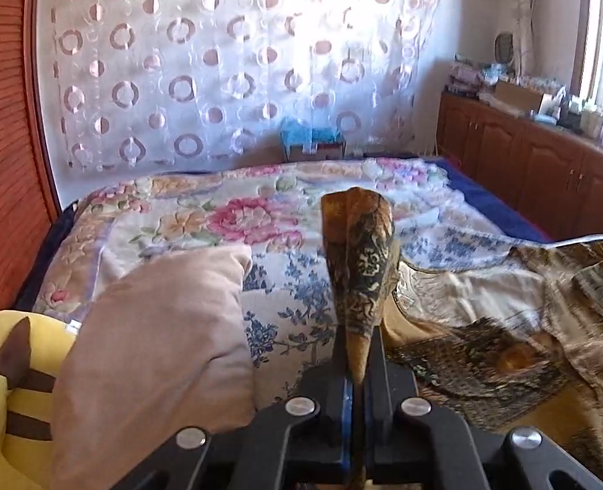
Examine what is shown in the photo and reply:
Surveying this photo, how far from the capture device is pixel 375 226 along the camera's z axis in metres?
0.118

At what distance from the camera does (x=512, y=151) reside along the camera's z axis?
1554 mm

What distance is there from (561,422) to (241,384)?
0.227 metres

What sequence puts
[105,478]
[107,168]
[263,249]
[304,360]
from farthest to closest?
1. [107,168]
2. [263,249]
3. [304,360]
4. [105,478]

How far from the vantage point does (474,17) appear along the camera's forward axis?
178.2 centimetres

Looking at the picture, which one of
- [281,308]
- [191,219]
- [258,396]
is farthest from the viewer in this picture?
[191,219]

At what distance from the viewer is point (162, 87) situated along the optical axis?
5.398 ft

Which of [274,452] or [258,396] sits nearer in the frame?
[274,452]

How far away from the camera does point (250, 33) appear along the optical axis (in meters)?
1.616

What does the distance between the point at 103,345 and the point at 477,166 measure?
207.8 centimetres

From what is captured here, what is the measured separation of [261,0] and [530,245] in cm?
179.7

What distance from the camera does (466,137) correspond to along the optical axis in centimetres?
190.1

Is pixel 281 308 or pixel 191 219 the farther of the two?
pixel 191 219

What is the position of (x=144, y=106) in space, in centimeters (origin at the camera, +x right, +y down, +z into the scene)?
(-86.7, -72.3, 167.2)

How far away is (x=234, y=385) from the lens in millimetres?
214

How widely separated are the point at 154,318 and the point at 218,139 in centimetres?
179.2

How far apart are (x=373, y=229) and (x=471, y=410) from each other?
0.176m

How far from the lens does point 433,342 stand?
10.01 inches

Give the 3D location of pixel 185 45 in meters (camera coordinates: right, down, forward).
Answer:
(-0.644, -1.012, 1.563)

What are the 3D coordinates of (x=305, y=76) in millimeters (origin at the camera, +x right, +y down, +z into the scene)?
(-4, -931, 1814)

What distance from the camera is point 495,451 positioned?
0.197ft

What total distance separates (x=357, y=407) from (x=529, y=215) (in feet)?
5.981

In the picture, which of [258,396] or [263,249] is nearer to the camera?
[258,396]
